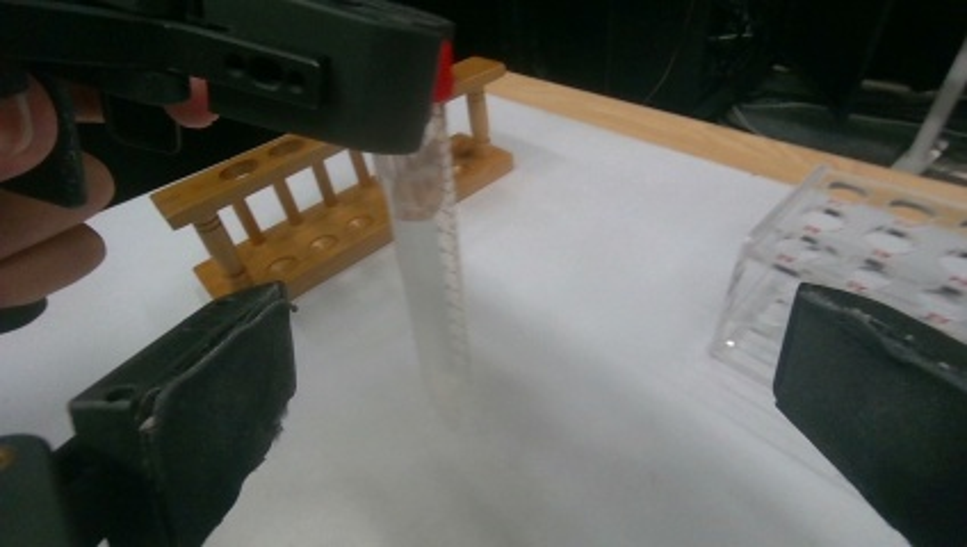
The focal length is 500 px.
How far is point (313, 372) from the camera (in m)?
0.272
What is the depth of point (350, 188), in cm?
38.5
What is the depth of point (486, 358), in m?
0.264
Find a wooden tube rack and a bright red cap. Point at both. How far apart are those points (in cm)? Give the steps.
Wooden tube rack: at (297, 251), depth ≈ 33.0 cm
Bright red cap: at (441, 62), depth ≈ 9.4 cm
Gap in the image plane ≈ 11.8 cm
Depth gap = 33.0 − 9.4 = 23.6 cm
Straight-line distance = √(gap in the image plane² + depth gap²) = √(11.8² + 23.6²) = 26.4 cm
